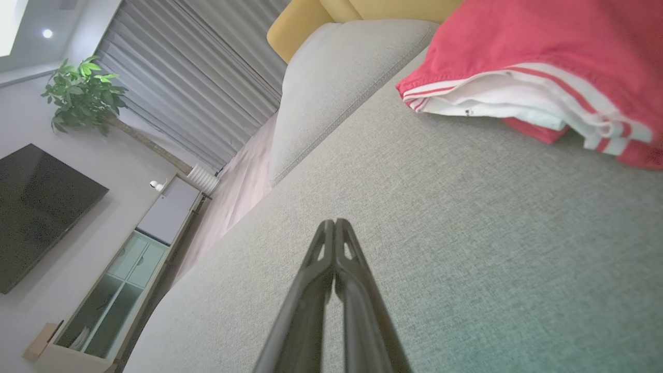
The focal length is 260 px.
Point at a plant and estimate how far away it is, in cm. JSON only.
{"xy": [82, 93], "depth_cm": 247.4}
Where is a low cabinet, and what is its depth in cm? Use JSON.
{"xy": [119, 275], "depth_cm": 184.8}
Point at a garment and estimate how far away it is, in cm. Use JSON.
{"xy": [543, 57], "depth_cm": 14.0}
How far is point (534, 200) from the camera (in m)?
0.139
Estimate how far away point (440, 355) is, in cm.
13.2
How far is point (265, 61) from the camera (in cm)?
323.6
